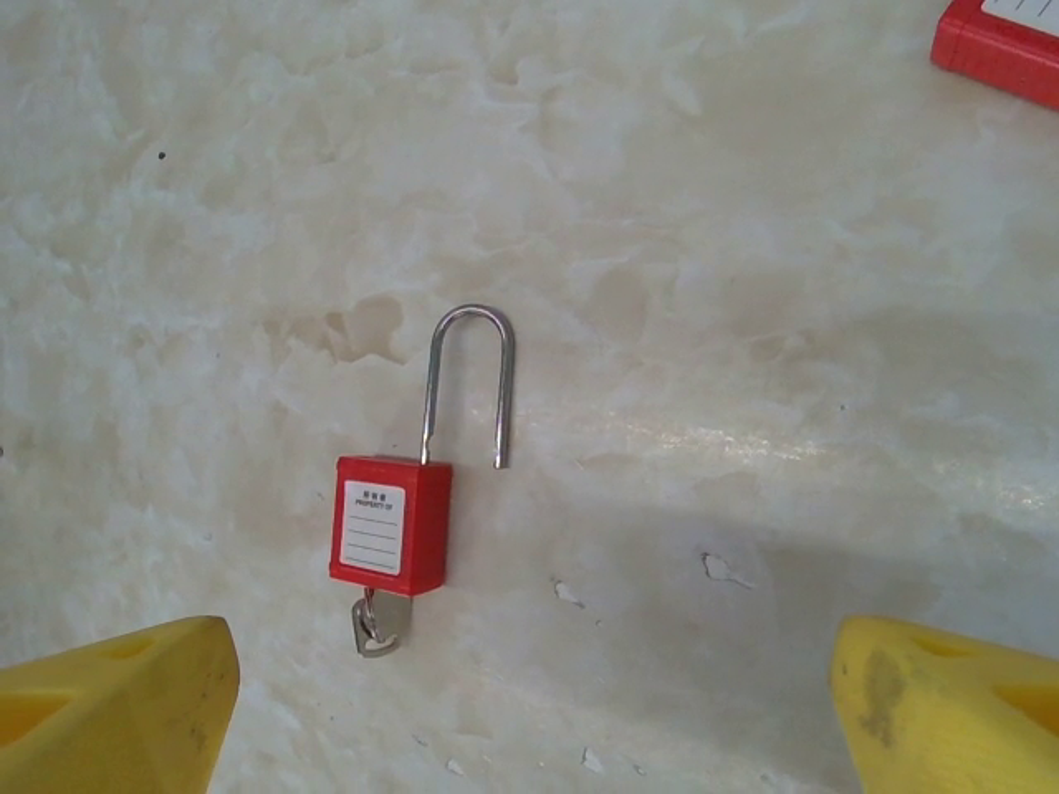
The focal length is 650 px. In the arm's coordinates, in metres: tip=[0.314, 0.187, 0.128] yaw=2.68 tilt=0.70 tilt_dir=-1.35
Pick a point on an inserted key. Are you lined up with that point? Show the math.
Inserted key: pixel (378, 626)
Going straight down, the gripper lands at: (713, 545)
Gap right in the image ~ -0.127 m
Gap up in the image ~ -0.037 m
Image right, in the arm's axes = (cos(yaw), sin(yaw)) = (cos(2.68), sin(2.68)) = (-0.895, 0.445)
Image up, in the arm's axes = (-sin(yaw), cos(yaw)) = (-0.445, -0.895)
Move = gap right * image right + gap up * image up = -0.127 * (-0.895, 0.445) + (-0.037) * (-0.445, -0.895) = (0.130, -0.023) m
Target = tip + move = (0.314, 0.187) + (0.130, -0.023) = (0.444, 0.164) m
Length of the move = sqrt(0.130**2 + (-0.023)**2) = 0.132 m
Lined up (within 0.02 m)? 0.132 >= 0.02, so no
